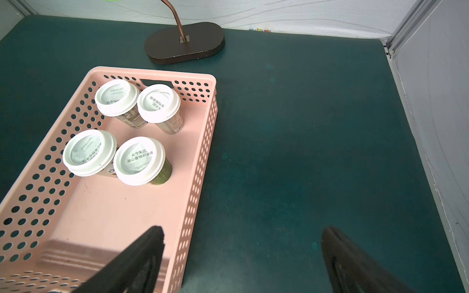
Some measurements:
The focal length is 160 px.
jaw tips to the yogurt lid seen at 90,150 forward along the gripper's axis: 169mm
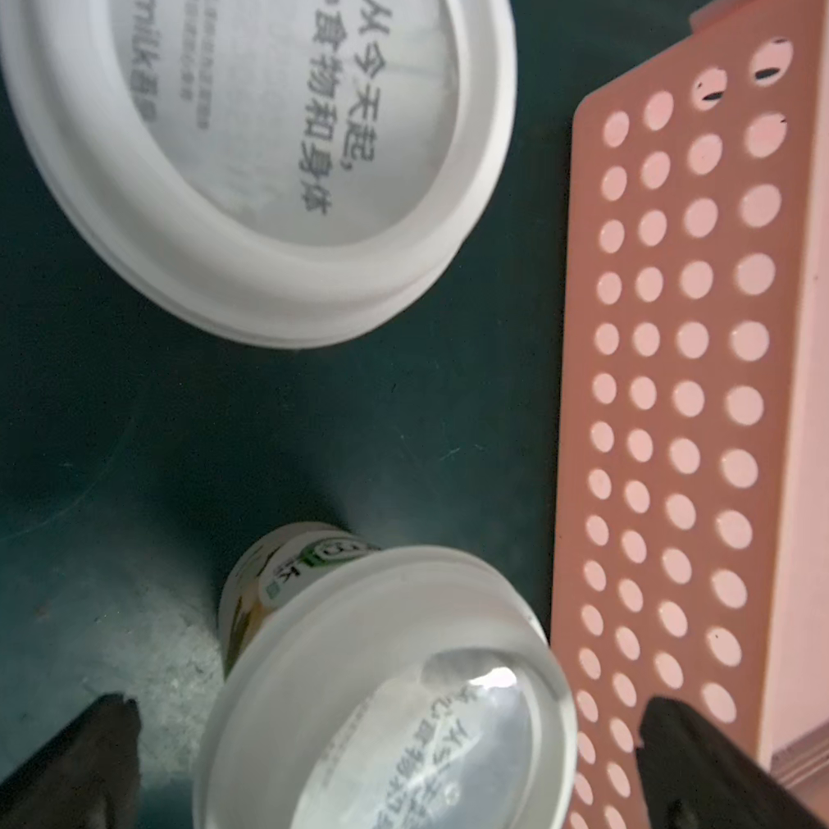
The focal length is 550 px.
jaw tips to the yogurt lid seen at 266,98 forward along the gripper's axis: 28mm
